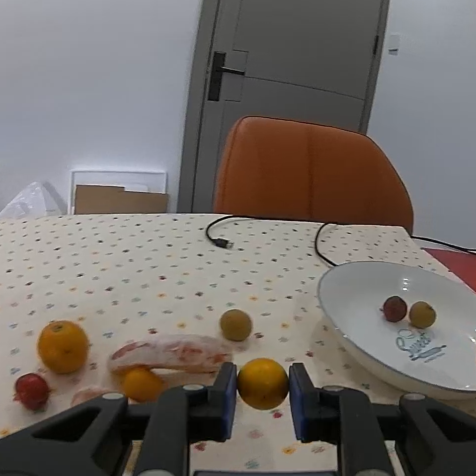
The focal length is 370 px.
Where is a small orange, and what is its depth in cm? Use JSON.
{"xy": [63, 346], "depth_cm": 22.0}
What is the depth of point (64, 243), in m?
0.412
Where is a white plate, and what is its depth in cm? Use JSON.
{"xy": [433, 361], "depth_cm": 30.4}
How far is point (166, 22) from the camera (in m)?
1.287
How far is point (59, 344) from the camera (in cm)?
21.9
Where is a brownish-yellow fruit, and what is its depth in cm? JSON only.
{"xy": [234, 323], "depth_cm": 29.5}
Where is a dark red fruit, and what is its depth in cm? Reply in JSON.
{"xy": [33, 390], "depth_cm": 19.1}
